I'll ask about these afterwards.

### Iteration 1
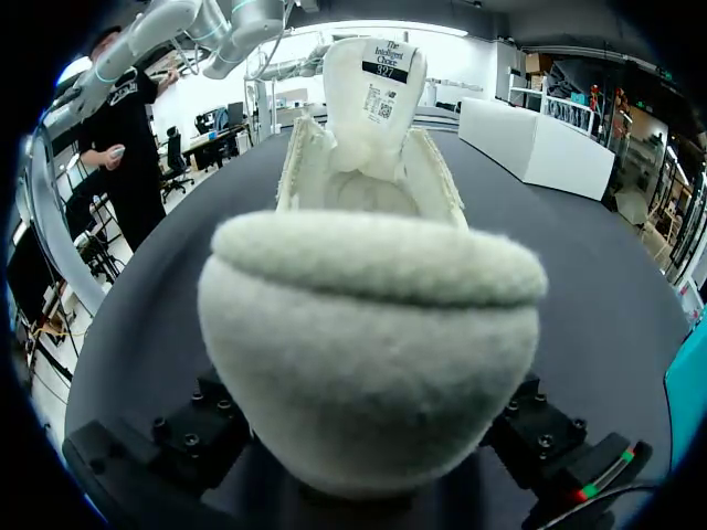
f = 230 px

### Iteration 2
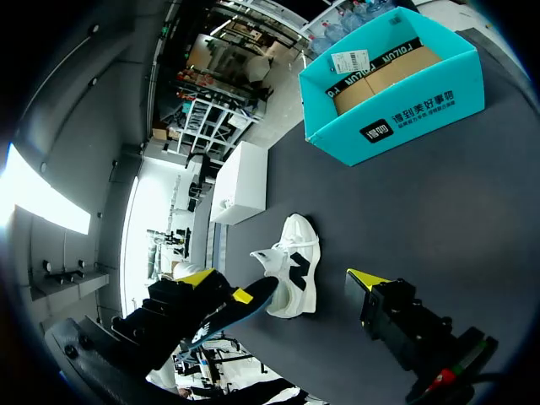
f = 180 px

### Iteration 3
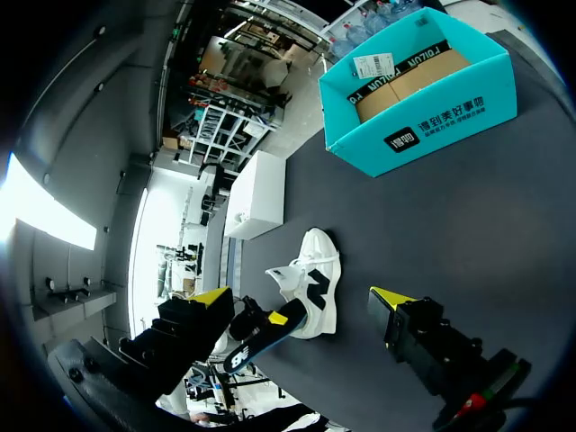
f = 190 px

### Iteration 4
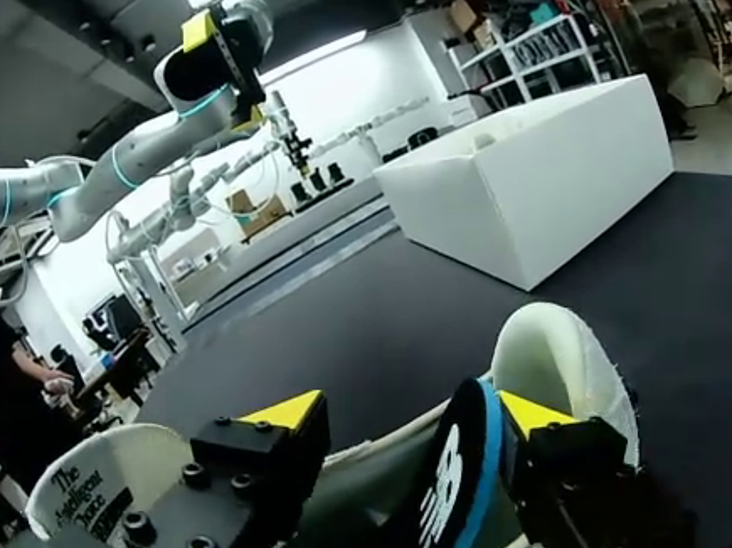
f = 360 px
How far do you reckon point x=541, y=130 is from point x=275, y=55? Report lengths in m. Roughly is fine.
4.75

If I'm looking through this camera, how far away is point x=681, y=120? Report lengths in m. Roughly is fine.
2.19

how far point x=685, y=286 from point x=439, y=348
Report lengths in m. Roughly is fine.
0.22

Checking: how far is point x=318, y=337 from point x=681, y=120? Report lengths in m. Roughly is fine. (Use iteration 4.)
3.94

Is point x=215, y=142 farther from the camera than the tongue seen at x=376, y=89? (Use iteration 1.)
yes

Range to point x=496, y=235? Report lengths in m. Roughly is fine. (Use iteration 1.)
0.22

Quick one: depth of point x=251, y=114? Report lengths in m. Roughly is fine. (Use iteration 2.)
3.14

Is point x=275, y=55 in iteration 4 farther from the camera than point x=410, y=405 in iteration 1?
yes

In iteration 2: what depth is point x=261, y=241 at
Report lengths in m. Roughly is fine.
0.72

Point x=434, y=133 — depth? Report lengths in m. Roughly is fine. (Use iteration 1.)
0.65

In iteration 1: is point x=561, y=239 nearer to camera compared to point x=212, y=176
yes

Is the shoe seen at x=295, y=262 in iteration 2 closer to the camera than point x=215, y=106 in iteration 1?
yes

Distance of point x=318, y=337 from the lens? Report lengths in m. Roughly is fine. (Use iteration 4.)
0.48

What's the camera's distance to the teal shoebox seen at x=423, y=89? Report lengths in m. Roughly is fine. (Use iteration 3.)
0.18

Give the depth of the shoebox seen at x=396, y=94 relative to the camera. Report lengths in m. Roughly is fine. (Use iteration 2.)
0.19

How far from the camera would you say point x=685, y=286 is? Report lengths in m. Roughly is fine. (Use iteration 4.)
0.19

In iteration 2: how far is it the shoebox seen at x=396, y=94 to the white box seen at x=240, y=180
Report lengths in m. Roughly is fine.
0.61

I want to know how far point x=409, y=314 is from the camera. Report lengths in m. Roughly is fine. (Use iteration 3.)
0.06

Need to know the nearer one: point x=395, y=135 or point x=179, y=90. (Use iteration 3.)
point x=395, y=135

